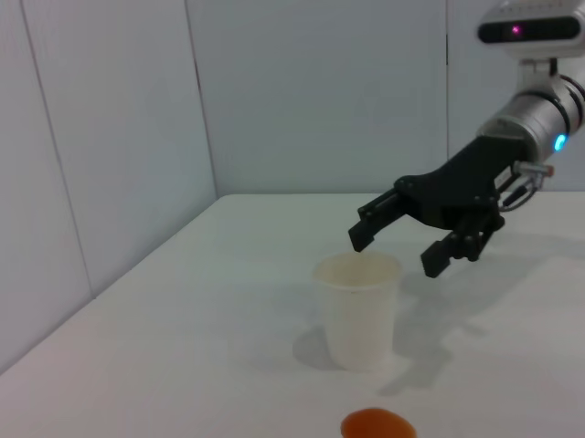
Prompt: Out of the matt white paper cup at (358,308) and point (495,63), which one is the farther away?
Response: point (495,63)

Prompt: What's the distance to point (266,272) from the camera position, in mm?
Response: 654

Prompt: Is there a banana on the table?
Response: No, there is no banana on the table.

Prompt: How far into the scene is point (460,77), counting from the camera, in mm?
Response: 797

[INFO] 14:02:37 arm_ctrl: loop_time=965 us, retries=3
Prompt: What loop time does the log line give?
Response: 965 us

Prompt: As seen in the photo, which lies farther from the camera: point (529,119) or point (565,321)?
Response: point (565,321)

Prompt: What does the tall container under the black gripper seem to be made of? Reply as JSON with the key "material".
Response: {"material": "paper"}

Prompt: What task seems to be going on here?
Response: A robot arm seems to be reaching to pick up a white cup or put something into it.

